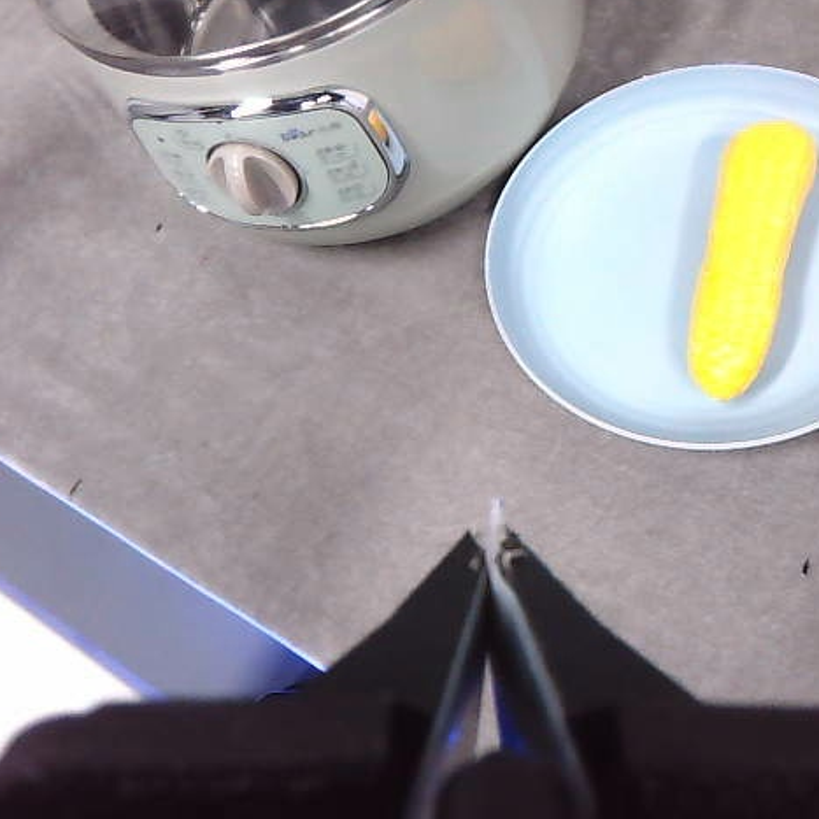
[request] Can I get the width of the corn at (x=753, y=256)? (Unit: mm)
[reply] about 34 millimetres
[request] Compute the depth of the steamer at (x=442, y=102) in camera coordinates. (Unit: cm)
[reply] about 34.2 centimetres
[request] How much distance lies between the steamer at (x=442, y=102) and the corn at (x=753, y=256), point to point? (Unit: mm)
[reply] about 148 millimetres
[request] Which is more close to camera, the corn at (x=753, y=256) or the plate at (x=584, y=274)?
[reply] the corn
